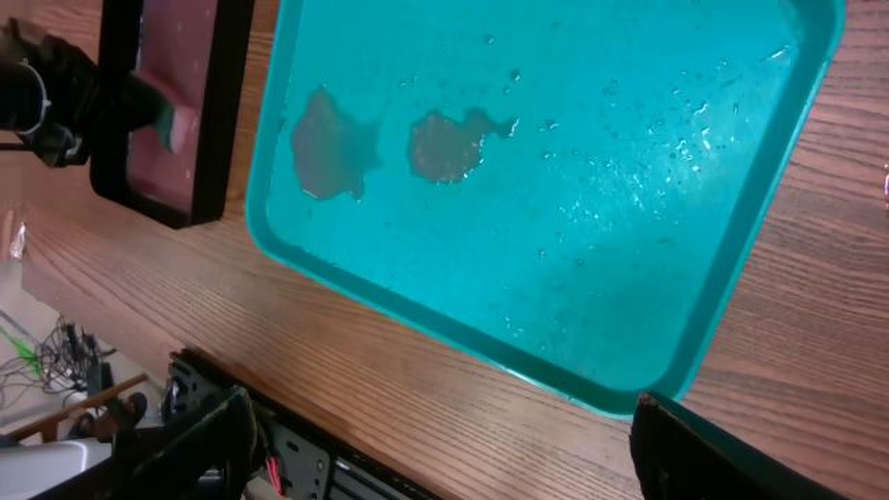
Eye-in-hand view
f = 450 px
Input: Give me the side offset to the tray located at (522, 154), measured from the fingertips. [centimeters]
Output: 5.9cm right
Input: How far should I advance the hand so its fingertips are level with the tray located at (522, 154)? [centimeters]
Output: 25.9cm
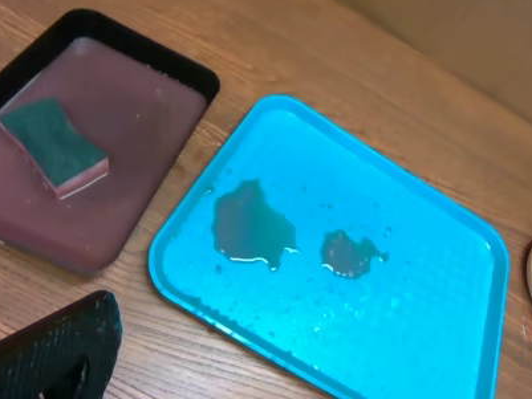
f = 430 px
Input: Give me the side offset to the sponge, measured from the fingertips. [centimeters]
Output: 24.9cm left
Input: How far should I advance the hand so its fingertips are level with the sponge? [centimeters]
Output: 29.6cm
